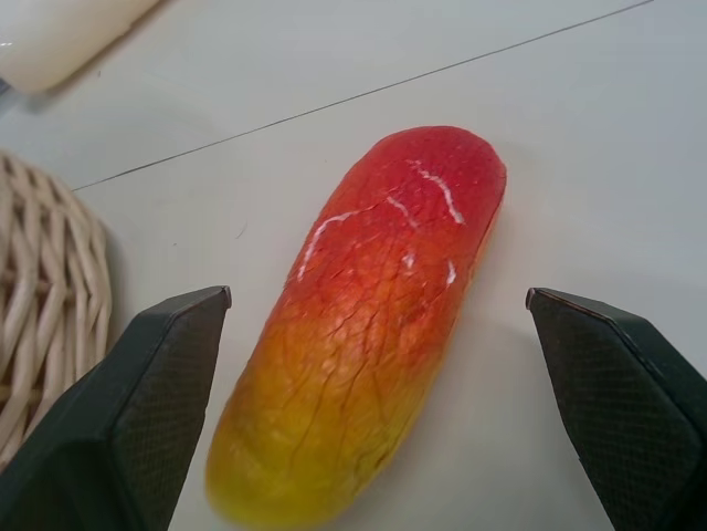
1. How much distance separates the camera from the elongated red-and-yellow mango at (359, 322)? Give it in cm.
Approximately 9.5 cm
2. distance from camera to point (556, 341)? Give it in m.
Approximately 0.089 m
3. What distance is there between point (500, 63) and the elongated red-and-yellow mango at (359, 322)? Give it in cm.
Approximately 15.3 cm
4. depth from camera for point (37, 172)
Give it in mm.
Approximately 171 mm
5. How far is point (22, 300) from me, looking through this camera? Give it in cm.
Approximately 13.6 cm
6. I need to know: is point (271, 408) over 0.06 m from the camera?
Yes
